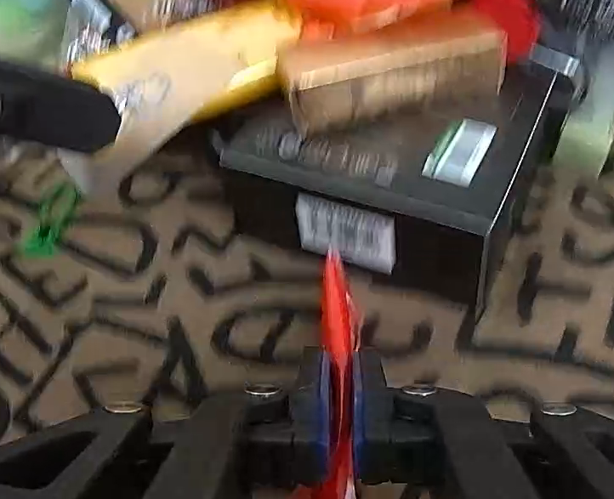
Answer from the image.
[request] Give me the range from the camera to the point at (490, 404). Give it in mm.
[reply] 190
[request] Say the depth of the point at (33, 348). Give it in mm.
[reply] 220
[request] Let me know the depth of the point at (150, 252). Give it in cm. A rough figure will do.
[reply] 25
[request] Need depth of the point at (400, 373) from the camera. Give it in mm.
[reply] 202
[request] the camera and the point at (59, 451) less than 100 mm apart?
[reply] yes
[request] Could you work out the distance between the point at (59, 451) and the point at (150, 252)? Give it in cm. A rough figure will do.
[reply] 18
